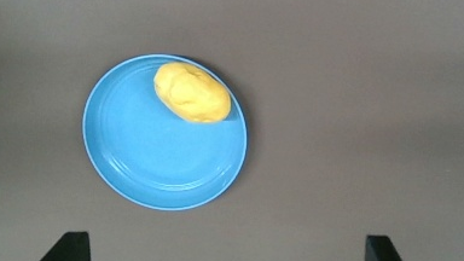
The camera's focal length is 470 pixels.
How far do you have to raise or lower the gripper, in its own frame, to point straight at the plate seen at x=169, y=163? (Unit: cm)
Down by 9.8 centimetres.
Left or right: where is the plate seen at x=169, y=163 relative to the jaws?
Left.
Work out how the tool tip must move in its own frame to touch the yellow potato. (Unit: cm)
Left by 6.9 centimetres, up by 0.6 centimetres and forward by 34.3 centimetres.
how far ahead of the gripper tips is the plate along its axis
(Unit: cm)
41.0 centimetres.
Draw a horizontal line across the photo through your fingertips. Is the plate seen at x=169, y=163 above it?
Yes.
